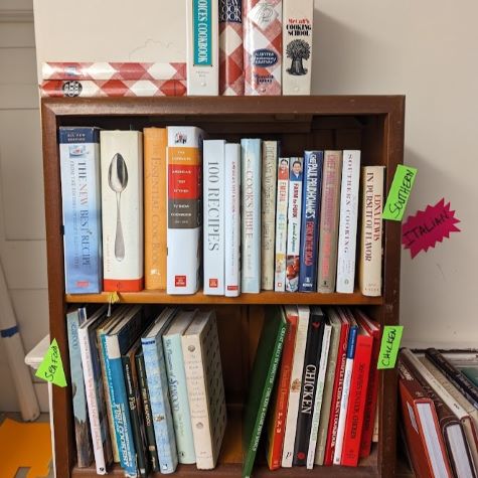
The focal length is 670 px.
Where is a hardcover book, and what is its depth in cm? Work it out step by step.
Pixel: (82, 209)
Opposite edges: (77, 127), (84, 292)
Apparent size = sqrt((84 - 77)**2 + (292 - 127)**2) = 165 px
Real size ~ 27.3 cm
Distance = focal length * real size / apparent size = 670 * 27.3 / 165 = 110.9 cm
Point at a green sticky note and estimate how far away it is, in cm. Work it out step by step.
Pixel: (400, 192)
Opposite edges: (390, 219), (408, 166)
Apparent size = sqrt((408 - 390)**2 + (219 - 166)**2) = 56 px
Real size ~ 9.1 cm
Distance = focal length * real size / apparent size = 670 * 9.1 / 56 = 108.9 cm
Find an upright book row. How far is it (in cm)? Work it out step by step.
Pixel: (216, 214)
Opposite edges: (62, 202), (379, 226)
Apparent size = sqrt((379 - 62)**2 + (226 - 202)**2) = 318 px
Real size ~ 52.9 cm
Distance = focal length * real size / apparent size = 670 * 52.9 / 318 = 111.5 cm
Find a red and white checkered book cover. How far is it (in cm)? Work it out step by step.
Pixel: (113, 88)
Opposite edges: (40, 89), (185, 88)
Apparent size = sqrt((185 - 40)**2 + (89 - 88)**2) = 145 px
Real size ~ 25.0 cm
Distance = focal length * real size / apparent size = 670 * 25.0 / 145 = 115.5 cm
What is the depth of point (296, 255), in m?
1.13
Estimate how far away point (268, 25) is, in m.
1.13
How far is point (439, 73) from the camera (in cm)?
132.8
